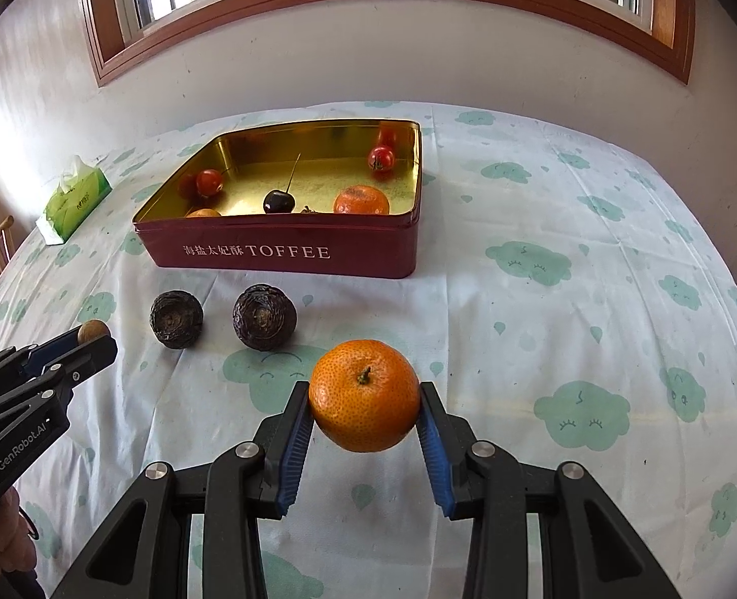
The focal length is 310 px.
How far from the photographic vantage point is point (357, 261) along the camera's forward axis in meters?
0.203

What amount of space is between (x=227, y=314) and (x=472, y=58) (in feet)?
2.038

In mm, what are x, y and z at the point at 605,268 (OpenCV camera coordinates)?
(203, -29, 210)

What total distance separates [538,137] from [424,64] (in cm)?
28.1

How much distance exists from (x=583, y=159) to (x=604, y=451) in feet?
1.351

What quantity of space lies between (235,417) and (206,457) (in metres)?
0.029

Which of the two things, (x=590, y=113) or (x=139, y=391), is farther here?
(x=590, y=113)

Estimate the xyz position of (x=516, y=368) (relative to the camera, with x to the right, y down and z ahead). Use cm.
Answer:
(8.6, 3.9, 16.3)

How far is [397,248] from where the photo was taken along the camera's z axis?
7.52 inches

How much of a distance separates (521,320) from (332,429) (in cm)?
14.3

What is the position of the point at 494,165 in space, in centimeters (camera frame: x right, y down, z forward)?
(14.4, -15.5, 31.3)

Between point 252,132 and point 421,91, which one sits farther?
point 421,91

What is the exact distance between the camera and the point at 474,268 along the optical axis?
0.698 feet

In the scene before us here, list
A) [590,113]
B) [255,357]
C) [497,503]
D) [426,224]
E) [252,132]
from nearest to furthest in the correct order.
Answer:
1. [497,503]
2. [255,357]
3. [426,224]
4. [252,132]
5. [590,113]

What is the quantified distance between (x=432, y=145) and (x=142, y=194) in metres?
0.401

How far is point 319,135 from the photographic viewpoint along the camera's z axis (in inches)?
12.00

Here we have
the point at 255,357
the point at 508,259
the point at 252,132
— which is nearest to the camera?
the point at 255,357

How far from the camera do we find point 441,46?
0.446 metres

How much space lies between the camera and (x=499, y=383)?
15.9 centimetres

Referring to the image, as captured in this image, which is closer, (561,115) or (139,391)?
(139,391)

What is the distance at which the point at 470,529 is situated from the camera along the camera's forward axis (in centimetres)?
11.1

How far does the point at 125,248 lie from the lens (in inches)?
10.25

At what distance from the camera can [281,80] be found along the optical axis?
0.540m
